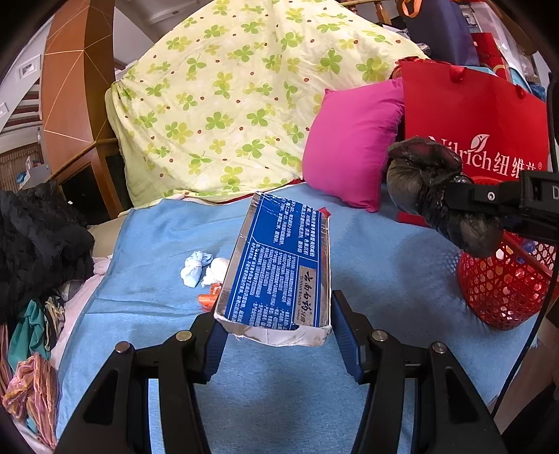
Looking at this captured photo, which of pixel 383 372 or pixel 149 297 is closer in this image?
pixel 383 372

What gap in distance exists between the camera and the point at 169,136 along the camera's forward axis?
0.841 meters

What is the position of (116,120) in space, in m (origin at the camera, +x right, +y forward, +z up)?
(-0.819, 0.721, 0.605)

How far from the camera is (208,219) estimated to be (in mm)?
653

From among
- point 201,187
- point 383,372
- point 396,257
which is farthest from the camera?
point 201,187

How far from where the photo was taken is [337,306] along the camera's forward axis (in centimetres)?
10.1

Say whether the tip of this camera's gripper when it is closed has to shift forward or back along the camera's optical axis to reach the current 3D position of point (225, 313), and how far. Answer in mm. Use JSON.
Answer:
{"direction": "back", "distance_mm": 43}

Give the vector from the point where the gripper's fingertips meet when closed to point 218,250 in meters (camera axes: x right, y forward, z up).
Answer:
(-0.132, 0.333, 0.011)

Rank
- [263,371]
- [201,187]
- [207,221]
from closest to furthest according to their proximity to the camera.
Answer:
[263,371] → [207,221] → [201,187]

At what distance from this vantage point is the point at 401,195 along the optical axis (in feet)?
0.467

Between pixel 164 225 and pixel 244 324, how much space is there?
2.070 ft

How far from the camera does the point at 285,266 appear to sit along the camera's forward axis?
0.113 m

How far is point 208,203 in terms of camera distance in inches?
30.92

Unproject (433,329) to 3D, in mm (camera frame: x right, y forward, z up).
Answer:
(192, 195, -111)

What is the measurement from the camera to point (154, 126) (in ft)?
2.655

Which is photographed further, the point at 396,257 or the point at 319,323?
the point at 396,257

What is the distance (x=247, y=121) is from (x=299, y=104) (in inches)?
10.61

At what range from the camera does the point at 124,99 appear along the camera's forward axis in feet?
2.311

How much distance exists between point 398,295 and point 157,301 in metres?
0.410

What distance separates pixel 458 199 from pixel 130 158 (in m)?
1.220

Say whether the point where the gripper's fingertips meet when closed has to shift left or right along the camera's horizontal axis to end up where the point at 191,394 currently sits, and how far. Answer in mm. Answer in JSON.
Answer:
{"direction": "left", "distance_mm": 27}

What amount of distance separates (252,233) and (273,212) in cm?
2.4

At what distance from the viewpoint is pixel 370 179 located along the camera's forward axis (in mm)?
457

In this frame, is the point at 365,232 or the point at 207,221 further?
the point at 207,221

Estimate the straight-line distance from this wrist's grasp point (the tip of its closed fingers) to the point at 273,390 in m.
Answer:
0.137

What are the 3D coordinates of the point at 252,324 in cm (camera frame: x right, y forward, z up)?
(-1.1, 8.8, -3.7)

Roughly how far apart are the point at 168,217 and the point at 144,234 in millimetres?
96
